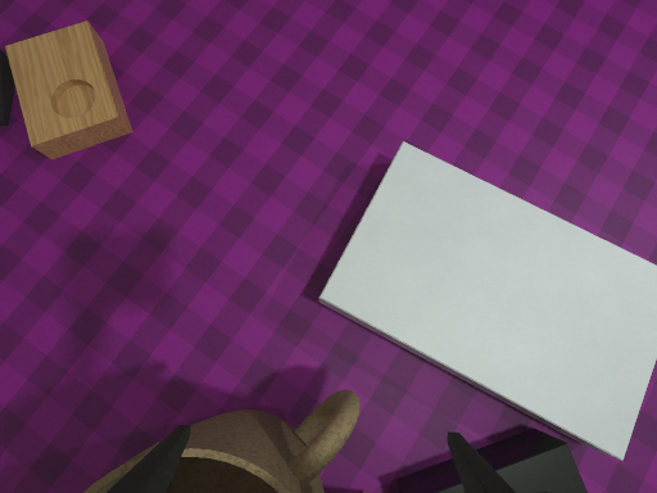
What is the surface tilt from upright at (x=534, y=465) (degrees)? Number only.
90

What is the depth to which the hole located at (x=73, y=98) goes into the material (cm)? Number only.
0.6

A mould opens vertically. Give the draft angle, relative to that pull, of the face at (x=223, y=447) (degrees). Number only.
1

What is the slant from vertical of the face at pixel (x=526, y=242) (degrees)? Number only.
90

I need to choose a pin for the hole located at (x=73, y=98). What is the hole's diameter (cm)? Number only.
2.8

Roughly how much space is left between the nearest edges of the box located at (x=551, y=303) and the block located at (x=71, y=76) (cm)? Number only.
17.0

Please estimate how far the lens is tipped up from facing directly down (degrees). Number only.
13

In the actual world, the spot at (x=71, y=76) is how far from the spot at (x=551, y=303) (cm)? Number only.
33.1

